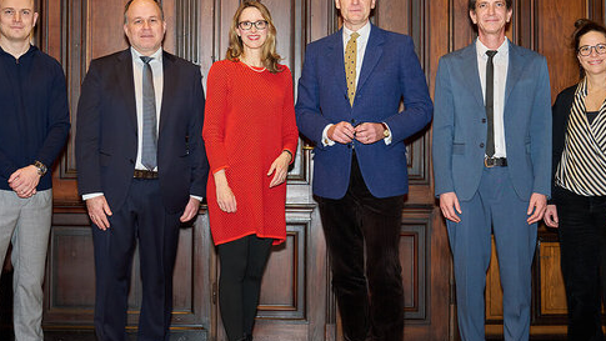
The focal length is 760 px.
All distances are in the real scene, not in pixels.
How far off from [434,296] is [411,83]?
1.48 metres

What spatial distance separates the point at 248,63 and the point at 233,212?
68 cm

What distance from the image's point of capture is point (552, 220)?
3.46 m

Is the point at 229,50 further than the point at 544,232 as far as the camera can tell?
No

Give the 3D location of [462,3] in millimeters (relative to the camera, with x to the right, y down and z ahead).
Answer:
(928, -971, 4363)

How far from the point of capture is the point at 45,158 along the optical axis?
3.46m

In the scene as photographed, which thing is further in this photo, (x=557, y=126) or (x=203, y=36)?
(x=203, y=36)

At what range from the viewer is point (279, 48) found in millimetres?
4457

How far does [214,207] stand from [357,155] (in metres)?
0.67

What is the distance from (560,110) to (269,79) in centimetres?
137

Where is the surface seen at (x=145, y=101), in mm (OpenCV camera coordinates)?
(-723, -316, 3538)

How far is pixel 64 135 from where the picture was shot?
3554 mm

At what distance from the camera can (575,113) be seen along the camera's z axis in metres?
3.40

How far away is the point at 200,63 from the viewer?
14.7 feet

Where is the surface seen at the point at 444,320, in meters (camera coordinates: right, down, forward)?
(0.82, 0.87, 4.36)

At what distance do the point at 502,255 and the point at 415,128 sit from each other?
0.69 metres

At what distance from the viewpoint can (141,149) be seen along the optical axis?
349 centimetres

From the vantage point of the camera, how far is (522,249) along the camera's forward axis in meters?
3.32

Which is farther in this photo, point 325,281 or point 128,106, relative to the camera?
point 325,281

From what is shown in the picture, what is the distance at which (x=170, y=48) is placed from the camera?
14.7 ft

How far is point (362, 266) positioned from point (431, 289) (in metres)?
1.04
